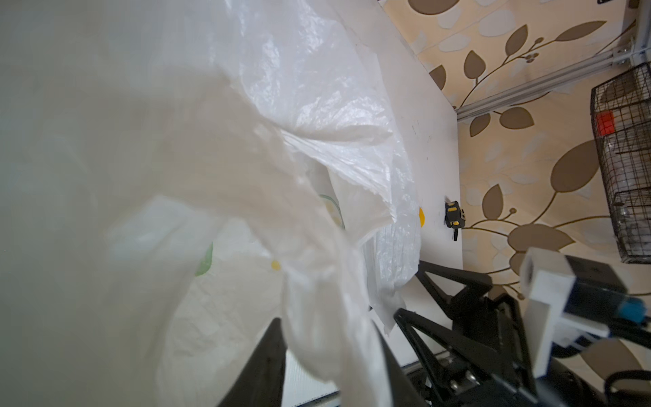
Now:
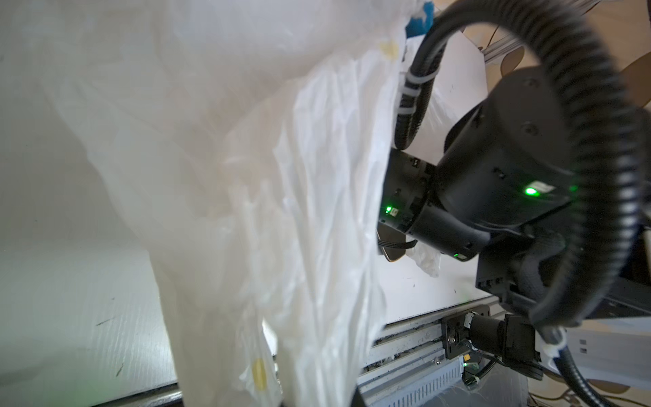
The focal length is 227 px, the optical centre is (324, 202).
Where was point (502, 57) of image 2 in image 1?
[472, 119]
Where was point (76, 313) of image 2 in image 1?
out of view
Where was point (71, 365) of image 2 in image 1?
out of view
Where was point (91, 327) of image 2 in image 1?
out of view
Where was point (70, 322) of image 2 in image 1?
out of view
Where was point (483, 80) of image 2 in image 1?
[454, 135]
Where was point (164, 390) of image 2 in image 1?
out of view
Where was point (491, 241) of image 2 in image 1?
moved
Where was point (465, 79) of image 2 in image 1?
[441, 133]
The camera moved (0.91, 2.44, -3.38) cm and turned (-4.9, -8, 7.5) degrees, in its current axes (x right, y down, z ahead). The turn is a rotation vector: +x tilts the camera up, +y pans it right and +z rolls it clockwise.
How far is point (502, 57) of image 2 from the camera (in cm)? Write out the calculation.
Match in image 1: (472, 119)
Lens distortion: small, but non-square pixels can throw off triangulation
Estimated depth ≈ 74.7 cm
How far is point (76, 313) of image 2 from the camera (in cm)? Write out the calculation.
Match in image 1: out of view, so can't triangulate
Estimated depth ≈ 18.3 cm
